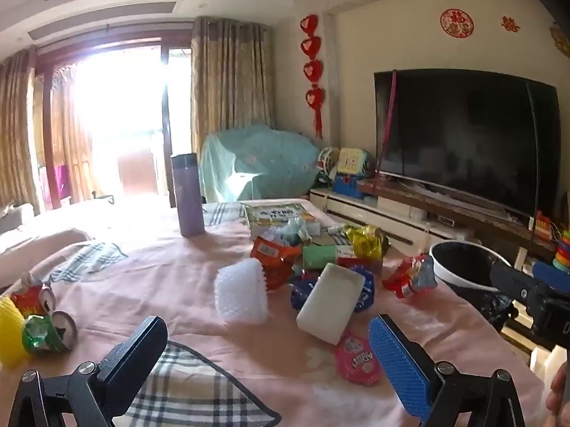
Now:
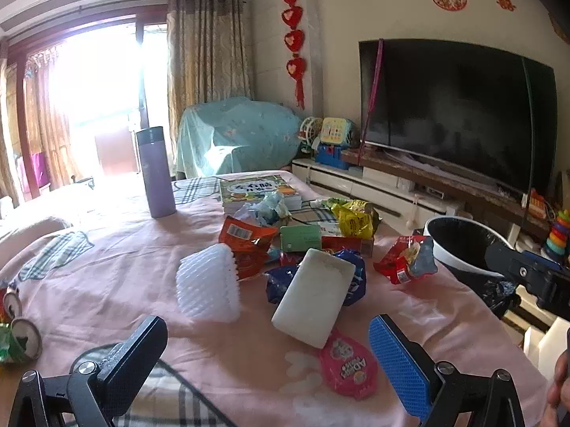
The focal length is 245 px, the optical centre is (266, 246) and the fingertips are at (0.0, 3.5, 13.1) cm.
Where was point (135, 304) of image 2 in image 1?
[172, 307]
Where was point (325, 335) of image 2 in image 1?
[339, 333]
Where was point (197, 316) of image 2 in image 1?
[230, 318]
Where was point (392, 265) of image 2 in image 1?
[398, 281]
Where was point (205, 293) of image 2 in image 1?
[240, 298]
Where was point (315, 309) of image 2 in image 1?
[331, 311]
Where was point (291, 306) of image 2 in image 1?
[312, 309]
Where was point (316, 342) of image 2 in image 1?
[331, 339]
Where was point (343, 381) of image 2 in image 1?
[354, 370]
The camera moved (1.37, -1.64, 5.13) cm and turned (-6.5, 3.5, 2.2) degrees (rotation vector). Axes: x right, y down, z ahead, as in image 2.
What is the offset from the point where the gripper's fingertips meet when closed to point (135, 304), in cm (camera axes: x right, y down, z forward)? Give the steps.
In image 1: (172, 307)
Lens distortion: too large to triangulate
Depth by eye ≈ 26.5 cm
Right of the camera ≈ -16.0 cm
Down from the camera ≈ 7.0 cm
Offset = (right, down, depth) - fingertips = (-16.0, 7.0, 26.5) - (0.0, 3.5, 13.1) = (-16.0, 3.5, 13.4) cm
Between the fingers? no
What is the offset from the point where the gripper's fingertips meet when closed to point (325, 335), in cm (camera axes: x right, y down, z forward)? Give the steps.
In image 1: (339, 333)
Lens distortion: small
With the camera's turn undone = (339, 333) rotated by (6.5, -3.5, -2.2) degrees = (324, 299)
Shift in y = 299 - 335 = -36 px
Pixels from centre = 299 - 246 = 53 px
Depth = (focal length * move down - pixels from centre * move ahead) / shift = (245 * (-1.64) - 53 * 5.13) / (-36) = (-401.8 - 271.89) / (-36) = -673.69 / (-36) = 18.7 cm
Right of the camera ≈ 4.9 cm
Down from the camera ≈ 7.2 cm
Offset = (right, down, depth) - fingertips = (4.9, 7.2, 18.7) - (0.0, 3.5, 13.1) = (4.9, 3.7, 5.6) cm
Between the fingers? no
